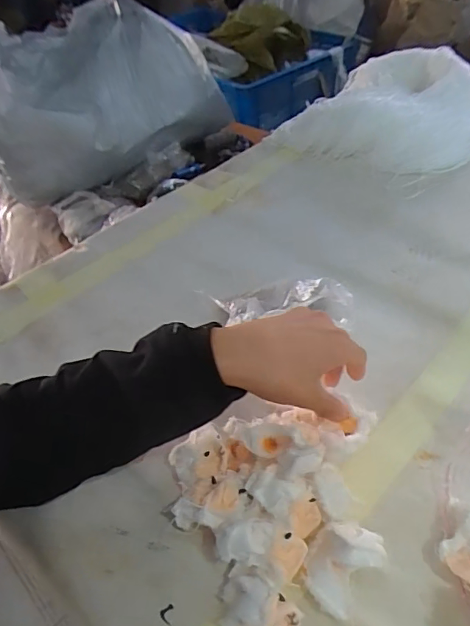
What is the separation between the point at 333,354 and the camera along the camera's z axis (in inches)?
13.91

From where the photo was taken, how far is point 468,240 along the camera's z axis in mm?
635

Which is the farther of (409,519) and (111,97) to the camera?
(111,97)

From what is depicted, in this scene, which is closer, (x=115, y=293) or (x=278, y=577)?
(x=278, y=577)

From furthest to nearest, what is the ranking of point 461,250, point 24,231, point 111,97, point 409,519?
point 24,231 → point 111,97 → point 461,250 → point 409,519

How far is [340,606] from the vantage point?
1.073 feet

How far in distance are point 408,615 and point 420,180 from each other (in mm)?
634

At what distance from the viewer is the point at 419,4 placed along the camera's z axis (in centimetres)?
172.6

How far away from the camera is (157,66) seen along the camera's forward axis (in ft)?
2.952

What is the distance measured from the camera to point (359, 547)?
0.327 metres

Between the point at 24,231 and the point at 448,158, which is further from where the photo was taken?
the point at 24,231

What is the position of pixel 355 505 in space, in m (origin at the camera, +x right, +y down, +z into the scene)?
(0.103, 0.165, 0.384)

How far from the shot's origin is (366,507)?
38.3cm

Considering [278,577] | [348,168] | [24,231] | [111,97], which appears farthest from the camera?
[24,231]

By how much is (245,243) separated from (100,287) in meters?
0.206

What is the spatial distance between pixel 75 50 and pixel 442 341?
2.691 ft

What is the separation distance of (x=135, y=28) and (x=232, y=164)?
0.983ft

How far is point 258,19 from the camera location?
1677 millimetres

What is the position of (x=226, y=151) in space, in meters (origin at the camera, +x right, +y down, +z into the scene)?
(-0.018, -0.374, 1.121)

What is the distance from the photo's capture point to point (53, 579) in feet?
1.227

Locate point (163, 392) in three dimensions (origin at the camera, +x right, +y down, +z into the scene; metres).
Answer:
(-0.054, 0.061, 0.355)

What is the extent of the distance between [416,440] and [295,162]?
1.814 feet

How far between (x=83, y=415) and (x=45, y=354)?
216 mm
